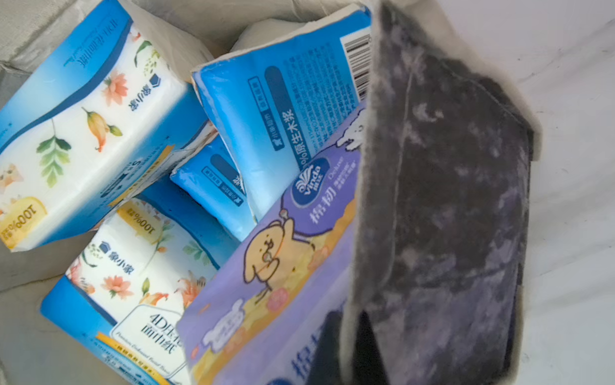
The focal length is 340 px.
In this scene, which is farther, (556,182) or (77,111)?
(556,182)

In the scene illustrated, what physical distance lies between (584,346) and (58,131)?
396 mm

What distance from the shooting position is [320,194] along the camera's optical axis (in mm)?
129

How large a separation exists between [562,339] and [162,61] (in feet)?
1.150

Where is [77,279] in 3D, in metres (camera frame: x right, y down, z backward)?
(-0.147, 0.050, -0.246)

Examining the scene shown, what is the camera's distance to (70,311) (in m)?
0.250

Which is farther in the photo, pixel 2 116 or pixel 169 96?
pixel 2 116

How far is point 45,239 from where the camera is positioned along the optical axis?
221mm

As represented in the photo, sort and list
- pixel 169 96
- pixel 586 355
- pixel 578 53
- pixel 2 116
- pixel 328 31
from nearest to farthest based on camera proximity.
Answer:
1. pixel 328 31
2. pixel 169 96
3. pixel 2 116
4. pixel 586 355
5. pixel 578 53

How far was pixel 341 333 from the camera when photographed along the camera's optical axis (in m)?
0.084

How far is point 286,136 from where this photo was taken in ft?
0.512

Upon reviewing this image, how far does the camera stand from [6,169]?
0.211m

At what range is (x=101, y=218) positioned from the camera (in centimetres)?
23.9

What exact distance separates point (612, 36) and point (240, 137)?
0.364m

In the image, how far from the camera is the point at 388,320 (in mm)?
93

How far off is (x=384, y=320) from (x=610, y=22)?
1.242 feet

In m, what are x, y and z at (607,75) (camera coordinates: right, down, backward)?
(0.283, -0.101, -0.275)

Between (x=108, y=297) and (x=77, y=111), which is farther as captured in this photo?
(x=108, y=297)

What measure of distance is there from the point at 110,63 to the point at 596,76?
0.392 m

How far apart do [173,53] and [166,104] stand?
31 mm

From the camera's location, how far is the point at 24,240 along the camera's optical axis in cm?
21.6

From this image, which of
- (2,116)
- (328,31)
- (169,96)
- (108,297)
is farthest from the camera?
(108,297)

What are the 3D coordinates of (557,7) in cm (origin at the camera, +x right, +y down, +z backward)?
(26.0, -17.8, -30.1)
